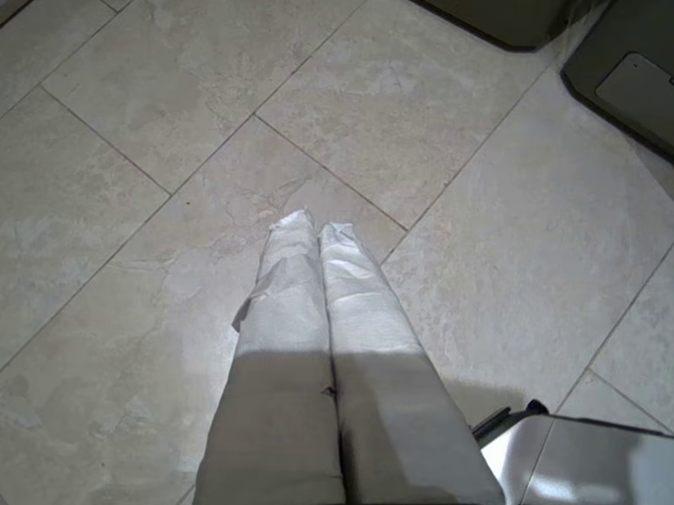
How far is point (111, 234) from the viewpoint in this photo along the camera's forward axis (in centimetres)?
89.1

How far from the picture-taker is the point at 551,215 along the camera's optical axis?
3.199 feet

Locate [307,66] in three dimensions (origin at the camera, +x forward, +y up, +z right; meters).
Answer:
(1.024, 0.336, -0.058)

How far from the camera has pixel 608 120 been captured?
3.416 feet

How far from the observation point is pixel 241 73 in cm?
100.6

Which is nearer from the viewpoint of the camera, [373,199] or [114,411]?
[114,411]

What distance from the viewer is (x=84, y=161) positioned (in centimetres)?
92.3

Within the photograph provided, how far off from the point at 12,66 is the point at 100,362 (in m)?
0.573

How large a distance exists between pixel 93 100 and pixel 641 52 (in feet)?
2.900

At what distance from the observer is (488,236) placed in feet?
3.128

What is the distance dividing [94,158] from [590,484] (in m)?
0.849

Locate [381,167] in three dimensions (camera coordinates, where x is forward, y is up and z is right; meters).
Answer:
(0.975, 0.144, 0.071)

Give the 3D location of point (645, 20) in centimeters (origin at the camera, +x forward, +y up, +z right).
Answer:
(86.2, 33.0, 43.3)

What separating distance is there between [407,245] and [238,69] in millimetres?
439

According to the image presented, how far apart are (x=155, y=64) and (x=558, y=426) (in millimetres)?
857

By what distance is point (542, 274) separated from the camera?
37.05 inches

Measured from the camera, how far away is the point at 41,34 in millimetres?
986

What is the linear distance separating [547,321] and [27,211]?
86.2 centimetres

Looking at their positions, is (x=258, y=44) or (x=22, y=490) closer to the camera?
(x=22, y=490)

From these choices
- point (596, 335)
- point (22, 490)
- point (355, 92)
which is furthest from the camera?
point (355, 92)

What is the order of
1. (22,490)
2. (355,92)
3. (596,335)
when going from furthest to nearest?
1. (355,92)
2. (596,335)
3. (22,490)

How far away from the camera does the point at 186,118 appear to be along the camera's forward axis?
96.9 cm
